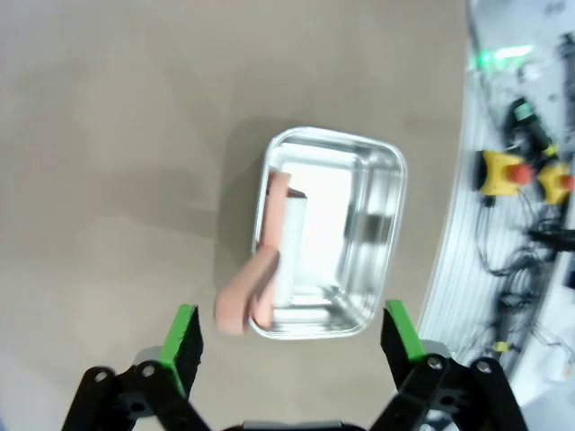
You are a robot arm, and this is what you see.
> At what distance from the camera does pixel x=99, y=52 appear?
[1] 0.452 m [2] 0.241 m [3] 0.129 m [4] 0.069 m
2
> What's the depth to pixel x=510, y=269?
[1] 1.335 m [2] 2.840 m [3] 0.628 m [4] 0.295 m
3
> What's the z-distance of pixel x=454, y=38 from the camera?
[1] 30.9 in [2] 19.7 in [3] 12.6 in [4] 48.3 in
3
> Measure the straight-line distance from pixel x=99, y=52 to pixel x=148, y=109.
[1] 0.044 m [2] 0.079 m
2
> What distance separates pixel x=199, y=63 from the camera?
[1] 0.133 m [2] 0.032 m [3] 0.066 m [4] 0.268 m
4
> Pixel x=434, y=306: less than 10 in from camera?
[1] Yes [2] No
2
